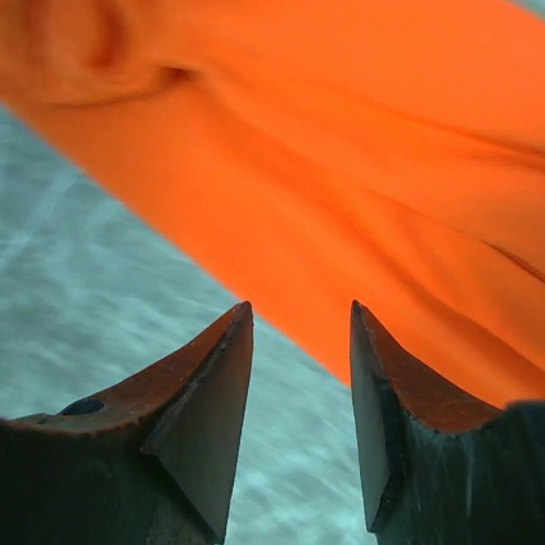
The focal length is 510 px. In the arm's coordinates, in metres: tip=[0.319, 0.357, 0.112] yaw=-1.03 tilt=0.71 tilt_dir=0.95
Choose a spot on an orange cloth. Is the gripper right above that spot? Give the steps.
Orange cloth: pixel (346, 124)
Going straight down, the gripper lands at: (370, 251)
Gap right in the picture ≈ -0.010 m
Gap up in the picture ≈ 0.056 m
Picture right, in the arm's axes = (cos(yaw), sin(yaw)) = (cos(-1.03), sin(-1.03)) = (0.515, -0.857)
Picture up, in the arm's axes = (-sin(yaw), cos(yaw)) = (0.857, 0.515)
Move = gap right * picture right + gap up * picture up = -0.010 * (0.515, -0.857) + 0.056 * (0.857, 0.515) = (0.043, 0.037) m
Goal = tip + move = (0.319, 0.357) + (0.043, 0.037) = (0.362, 0.394) m
Length of the move = sqrt(0.043^2 + 0.037^2) = 0.057 m
Lined up (within 0.02 m)? 0.057 >= 0.02, so no
